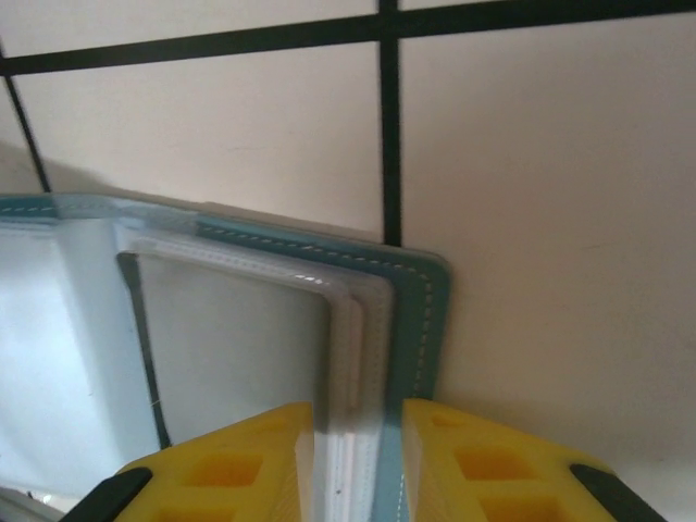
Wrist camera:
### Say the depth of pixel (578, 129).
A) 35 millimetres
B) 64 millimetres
B) 64 millimetres

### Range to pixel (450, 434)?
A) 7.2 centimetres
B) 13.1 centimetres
A) 7.2 centimetres

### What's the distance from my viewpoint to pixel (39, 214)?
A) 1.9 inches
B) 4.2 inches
B) 4.2 inches

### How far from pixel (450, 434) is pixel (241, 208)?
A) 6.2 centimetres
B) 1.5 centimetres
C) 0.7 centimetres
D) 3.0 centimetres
A) 6.2 centimetres

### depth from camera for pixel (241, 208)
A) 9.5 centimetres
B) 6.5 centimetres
A) 9.5 centimetres

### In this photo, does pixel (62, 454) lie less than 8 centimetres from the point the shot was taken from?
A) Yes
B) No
B) No

